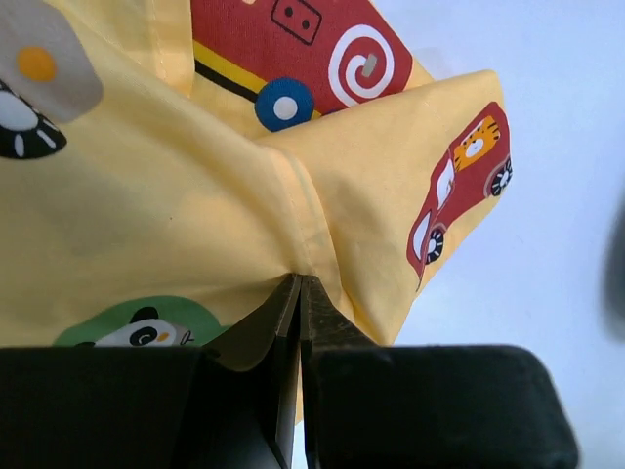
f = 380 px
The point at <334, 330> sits 8.9 cm from the camera.
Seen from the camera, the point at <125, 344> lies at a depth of 12.1 cm.
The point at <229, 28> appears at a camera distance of 10.7 cm.
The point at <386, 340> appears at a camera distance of 15.3 cm.
